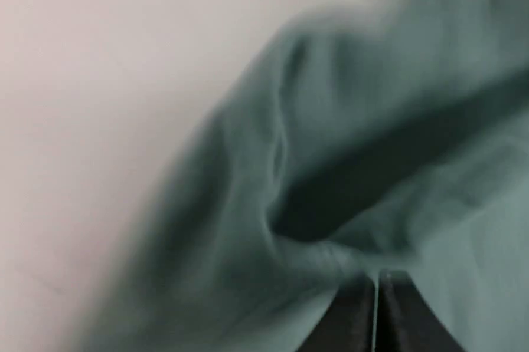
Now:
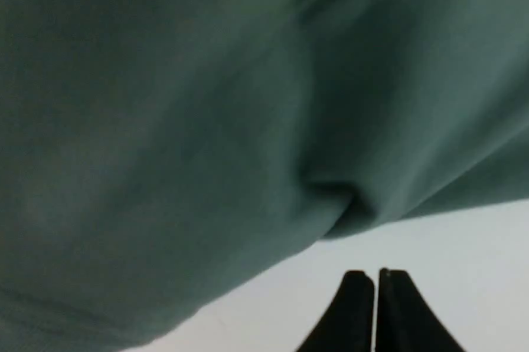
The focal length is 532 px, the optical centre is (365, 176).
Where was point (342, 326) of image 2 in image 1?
on the gripper
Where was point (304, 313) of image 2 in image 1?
out of view
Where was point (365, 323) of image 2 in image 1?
on the gripper
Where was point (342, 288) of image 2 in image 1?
on the gripper
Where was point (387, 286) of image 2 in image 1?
on the gripper
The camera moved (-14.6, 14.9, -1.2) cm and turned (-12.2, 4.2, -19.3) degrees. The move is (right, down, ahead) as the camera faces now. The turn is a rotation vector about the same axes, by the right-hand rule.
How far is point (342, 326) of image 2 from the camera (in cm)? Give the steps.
Same point in image 1: it moves with the camera, so can't triangulate
Depth by eye ~ 8.9 cm
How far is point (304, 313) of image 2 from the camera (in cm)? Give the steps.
Same point in image 1: out of view, so can't triangulate
Depth by eye ~ 21.5 cm
